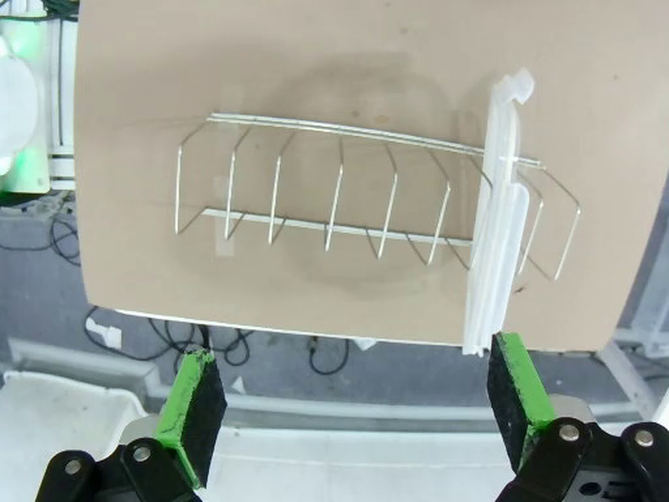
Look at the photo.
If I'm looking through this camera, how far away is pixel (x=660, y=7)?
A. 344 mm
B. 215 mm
A. 344 mm
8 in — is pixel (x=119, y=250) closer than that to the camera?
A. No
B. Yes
A. No
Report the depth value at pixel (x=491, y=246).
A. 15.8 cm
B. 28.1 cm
B. 28.1 cm
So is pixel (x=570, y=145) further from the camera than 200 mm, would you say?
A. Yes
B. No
A. Yes
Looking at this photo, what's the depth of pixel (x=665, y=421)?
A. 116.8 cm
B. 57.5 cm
B. 57.5 cm
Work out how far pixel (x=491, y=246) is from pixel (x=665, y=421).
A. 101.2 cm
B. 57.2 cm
B. 57.2 cm
